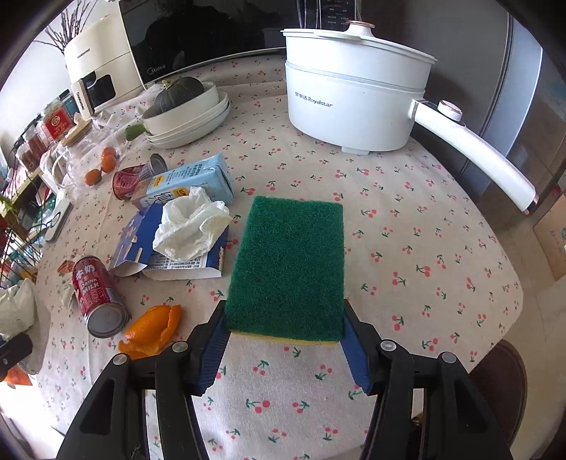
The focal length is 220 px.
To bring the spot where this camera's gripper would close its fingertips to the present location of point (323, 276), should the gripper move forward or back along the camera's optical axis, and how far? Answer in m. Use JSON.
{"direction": "back", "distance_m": 0.018}

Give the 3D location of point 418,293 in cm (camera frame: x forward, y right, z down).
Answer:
(17.5, 12.6, 4.2)

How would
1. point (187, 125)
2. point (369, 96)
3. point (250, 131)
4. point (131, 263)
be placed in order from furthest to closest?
point (250, 131) > point (187, 125) > point (369, 96) > point (131, 263)

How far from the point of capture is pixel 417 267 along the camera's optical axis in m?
0.190

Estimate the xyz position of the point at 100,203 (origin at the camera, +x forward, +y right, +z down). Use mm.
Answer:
(278, -327, -82)

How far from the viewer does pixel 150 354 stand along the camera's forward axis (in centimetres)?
15.2

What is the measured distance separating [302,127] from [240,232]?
7.68 inches

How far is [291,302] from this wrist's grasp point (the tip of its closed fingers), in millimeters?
27

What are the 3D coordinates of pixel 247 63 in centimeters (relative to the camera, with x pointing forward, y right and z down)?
(33.2, -7.8, -39.5)

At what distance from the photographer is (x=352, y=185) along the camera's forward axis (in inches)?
9.85

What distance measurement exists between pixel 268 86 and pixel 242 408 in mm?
550

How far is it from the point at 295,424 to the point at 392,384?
0.381ft

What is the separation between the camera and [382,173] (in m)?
0.264

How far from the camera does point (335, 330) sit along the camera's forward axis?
9.8 cm

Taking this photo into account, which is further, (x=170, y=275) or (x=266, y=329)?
(x=170, y=275)

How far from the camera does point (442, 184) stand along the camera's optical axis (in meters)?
0.253

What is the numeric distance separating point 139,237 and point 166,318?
0.079 meters

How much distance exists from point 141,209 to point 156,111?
0.731ft

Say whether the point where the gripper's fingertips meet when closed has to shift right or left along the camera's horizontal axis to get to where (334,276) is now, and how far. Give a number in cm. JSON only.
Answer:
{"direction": "right", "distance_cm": 2.5}

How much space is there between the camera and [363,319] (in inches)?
6.58

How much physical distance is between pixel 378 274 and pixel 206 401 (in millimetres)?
190

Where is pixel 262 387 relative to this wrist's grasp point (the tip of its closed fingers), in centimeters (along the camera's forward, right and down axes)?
(1.3, -1.8, 6.9)

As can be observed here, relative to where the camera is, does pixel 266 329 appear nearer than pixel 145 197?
Yes

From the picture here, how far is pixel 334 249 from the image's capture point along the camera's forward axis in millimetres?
119

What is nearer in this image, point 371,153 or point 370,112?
point 370,112

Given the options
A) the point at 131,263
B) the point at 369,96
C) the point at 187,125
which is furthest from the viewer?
the point at 187,125

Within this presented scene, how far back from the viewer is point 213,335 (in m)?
0.085
